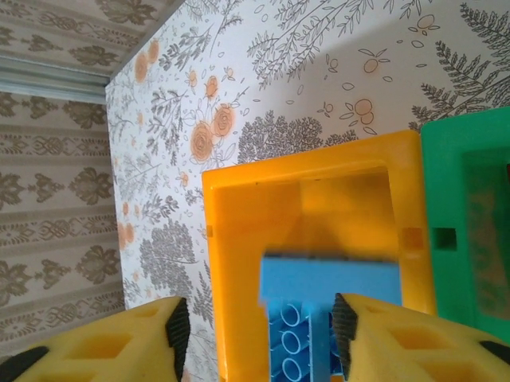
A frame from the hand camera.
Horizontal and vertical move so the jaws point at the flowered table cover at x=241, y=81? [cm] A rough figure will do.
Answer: Left by 1 cm, then up by 4 cm
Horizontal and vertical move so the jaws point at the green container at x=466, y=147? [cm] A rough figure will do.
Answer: Right by 6 cm, then up by 5 cm
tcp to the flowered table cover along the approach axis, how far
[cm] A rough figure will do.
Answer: Roughly 22 cm
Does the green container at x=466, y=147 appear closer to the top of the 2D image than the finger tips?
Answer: Yes
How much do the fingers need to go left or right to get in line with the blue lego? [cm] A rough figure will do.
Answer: Right by 2 cm
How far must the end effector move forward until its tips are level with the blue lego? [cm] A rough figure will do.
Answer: Roughly 6 cm
